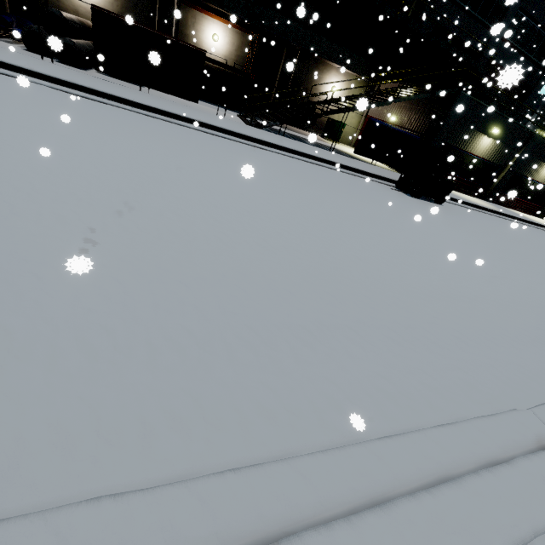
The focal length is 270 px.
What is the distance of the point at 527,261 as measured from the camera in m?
9.44

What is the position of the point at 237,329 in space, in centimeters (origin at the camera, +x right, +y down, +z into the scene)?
(-35, 56, 271)

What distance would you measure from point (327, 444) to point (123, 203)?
394 centimetres

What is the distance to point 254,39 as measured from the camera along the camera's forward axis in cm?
1784

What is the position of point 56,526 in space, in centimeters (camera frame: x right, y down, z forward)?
(-100, 118, 126)

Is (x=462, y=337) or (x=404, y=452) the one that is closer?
(x=404, y=452)

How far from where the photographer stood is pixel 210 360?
7.63 ft

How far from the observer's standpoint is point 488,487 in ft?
6.10

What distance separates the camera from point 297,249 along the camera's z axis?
455cm

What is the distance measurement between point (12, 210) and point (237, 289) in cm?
267

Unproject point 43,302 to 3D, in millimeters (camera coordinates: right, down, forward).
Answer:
(-1911, 253, 2277)

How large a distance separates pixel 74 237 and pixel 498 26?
7685 mm

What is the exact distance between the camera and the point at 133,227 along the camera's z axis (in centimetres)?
354

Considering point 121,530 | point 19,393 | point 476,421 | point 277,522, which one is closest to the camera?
point 121,530

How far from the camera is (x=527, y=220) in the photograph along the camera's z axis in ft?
62.3

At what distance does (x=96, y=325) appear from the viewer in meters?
2.24

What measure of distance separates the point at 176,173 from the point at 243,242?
2.64 meters

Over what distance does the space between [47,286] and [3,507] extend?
64.9 inches

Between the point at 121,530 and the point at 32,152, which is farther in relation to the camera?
the point at 32,152

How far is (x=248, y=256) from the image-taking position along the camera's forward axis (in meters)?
3.88

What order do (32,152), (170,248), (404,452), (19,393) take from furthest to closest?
(32,152) → (170,248) → (404,452) → (19,393)

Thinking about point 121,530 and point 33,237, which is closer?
point 121,530

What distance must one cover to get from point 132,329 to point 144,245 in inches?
52.3
